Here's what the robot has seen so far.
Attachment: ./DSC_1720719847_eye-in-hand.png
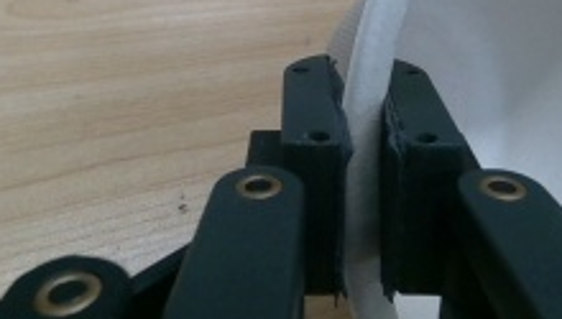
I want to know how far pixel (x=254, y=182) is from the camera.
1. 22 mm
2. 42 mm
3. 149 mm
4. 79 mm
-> 4
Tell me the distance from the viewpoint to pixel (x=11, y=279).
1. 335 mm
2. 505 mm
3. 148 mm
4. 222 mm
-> 3
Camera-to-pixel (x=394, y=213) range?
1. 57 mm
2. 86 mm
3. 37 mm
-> 2
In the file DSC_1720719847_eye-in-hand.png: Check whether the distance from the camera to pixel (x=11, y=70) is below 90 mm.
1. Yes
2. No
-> 2
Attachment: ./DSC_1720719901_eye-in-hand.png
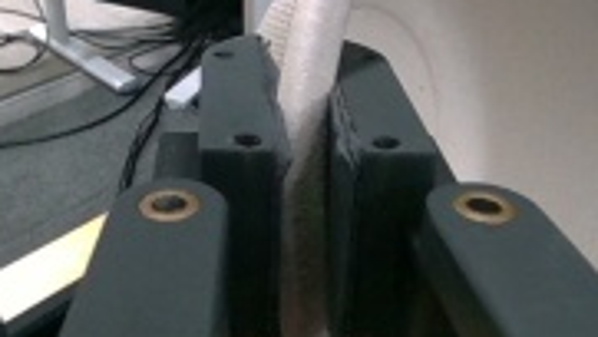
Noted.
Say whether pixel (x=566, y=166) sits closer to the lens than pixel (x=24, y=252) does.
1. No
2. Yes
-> 2
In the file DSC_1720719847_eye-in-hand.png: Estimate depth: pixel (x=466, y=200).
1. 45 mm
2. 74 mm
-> 2
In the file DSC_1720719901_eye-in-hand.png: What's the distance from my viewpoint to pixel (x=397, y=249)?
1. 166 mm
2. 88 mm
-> 2
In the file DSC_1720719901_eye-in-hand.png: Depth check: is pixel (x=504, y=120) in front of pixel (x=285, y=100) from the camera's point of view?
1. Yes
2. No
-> 2
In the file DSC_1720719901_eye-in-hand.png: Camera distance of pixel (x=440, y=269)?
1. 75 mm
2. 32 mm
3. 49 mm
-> 1
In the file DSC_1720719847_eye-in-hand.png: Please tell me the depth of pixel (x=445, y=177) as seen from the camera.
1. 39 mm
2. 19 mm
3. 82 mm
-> 3
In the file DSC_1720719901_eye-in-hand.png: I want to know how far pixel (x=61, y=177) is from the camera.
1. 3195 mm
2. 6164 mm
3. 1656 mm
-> 3
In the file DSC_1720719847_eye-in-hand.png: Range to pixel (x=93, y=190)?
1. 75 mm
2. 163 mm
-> 2
